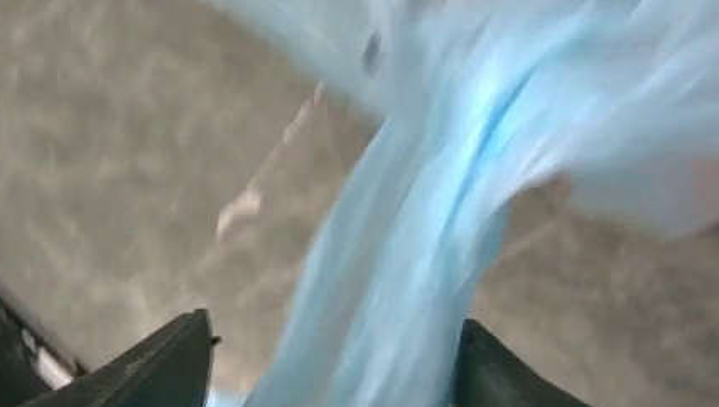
### Which is farther out, pixel 432,238 or pixel 167,265? Reply in plain English.
Pixel 167,265 is further.

### What's the distance from my viewpoint to pixel 108,186 (m)? A rough figure will do. Reply in plain English.
The depth is 0.42 m.

### Is pixel 372,130 nearer the camera than pixel 461,141, or is it the reverse? Reply in plain English.
Pixel 461,141 is closer to the camera.

### Calculate the distance from pixel 674,97 to pixel 108,186. Measure in m. A rough figure will do. Reply in plain English.
It's about 0.35 m.

